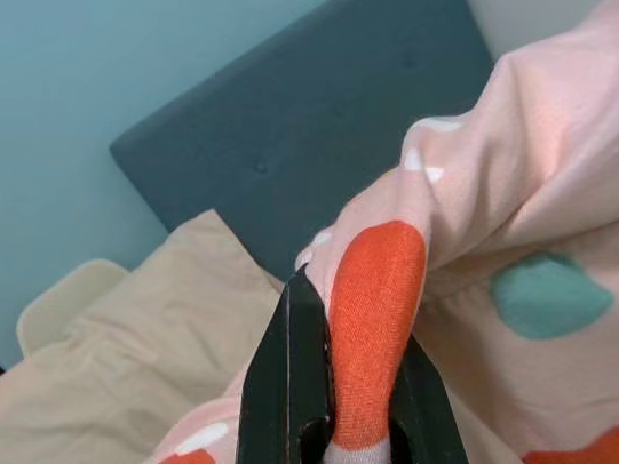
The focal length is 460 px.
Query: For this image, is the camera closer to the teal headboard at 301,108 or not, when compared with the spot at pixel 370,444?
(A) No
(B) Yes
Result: A
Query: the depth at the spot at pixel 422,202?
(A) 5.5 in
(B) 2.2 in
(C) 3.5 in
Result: C
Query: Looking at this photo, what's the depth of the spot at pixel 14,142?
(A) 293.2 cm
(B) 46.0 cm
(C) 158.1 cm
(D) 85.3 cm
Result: D
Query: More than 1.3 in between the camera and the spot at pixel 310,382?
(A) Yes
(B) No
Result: A
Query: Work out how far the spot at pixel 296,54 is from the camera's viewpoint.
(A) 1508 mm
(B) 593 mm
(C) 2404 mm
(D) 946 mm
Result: D
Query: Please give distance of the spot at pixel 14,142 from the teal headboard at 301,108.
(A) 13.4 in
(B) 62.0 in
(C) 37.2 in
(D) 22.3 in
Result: D
